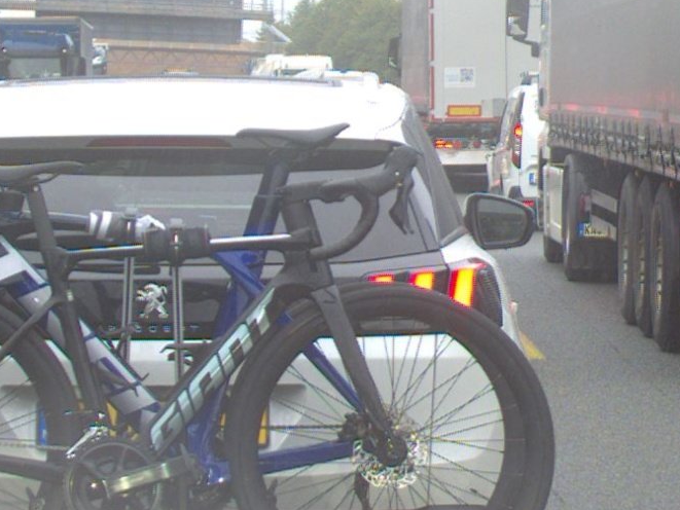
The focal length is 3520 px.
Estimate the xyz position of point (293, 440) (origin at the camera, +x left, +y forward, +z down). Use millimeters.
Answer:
(103, 7796, 407)

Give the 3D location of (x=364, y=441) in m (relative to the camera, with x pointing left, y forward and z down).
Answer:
(-0.05, 7.49, 0.39)

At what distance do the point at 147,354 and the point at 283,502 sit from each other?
1.53 feet

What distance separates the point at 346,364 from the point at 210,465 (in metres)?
0.44

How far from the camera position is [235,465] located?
23.8 feet

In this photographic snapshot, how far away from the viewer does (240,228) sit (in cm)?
732

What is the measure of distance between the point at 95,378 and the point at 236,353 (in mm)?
296

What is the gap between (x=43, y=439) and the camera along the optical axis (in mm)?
7587

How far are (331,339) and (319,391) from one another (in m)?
0.43

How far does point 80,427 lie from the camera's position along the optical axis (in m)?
7.76

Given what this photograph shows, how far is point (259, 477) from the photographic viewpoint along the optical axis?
283 inches

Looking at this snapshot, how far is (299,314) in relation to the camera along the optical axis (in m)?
7.30

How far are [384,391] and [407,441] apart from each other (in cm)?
11

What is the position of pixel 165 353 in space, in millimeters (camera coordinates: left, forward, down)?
(368, 7419, 204)

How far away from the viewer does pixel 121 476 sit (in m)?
7.20

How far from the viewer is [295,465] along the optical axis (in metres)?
7.71

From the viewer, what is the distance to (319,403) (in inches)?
298

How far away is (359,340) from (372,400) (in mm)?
187
